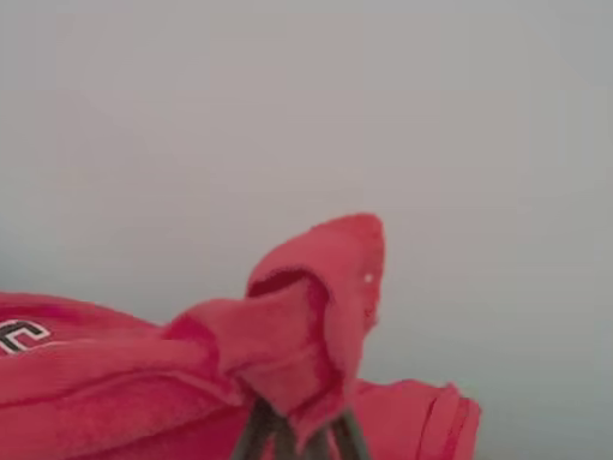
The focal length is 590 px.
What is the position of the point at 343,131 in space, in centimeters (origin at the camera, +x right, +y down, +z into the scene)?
(2.0, -5.5, 34.3)

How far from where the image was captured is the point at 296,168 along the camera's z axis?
363 mm

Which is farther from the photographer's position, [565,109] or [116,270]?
[116,270]

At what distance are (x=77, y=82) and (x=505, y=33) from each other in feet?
0.77

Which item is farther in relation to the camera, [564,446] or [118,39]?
[564,446]

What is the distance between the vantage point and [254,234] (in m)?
0.40

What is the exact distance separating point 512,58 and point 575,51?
1.11 inches

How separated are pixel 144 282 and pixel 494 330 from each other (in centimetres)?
25.6

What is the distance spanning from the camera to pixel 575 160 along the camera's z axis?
1.089 ft

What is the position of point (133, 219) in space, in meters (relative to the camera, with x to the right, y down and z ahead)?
(-0.119, -0.007, 0.406)

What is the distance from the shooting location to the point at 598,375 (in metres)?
0.42

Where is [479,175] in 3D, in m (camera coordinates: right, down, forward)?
(0.098, -0.030, 0.347)

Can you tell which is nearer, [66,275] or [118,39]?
[118,39]

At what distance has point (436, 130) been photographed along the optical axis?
13.13 inches

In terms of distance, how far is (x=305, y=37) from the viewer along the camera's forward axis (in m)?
0.31

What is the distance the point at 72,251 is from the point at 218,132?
160 mm

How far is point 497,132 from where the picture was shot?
32.9 cm

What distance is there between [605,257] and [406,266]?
0.12 m

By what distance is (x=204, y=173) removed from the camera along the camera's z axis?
0.37 m

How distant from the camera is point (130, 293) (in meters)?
0.45

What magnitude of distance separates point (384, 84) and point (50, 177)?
227mm
